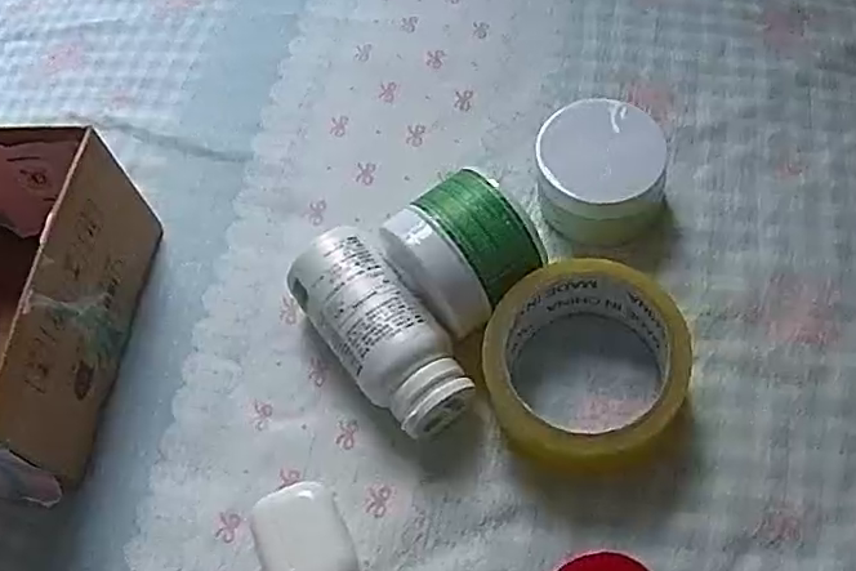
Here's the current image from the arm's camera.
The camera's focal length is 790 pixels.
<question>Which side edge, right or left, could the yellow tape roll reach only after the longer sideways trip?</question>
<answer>Left.</answer>
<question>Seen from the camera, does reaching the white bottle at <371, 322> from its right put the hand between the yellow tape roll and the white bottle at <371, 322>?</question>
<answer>Yes.</answer>
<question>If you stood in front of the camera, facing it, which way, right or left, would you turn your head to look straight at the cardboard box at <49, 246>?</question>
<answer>Right.</answer>
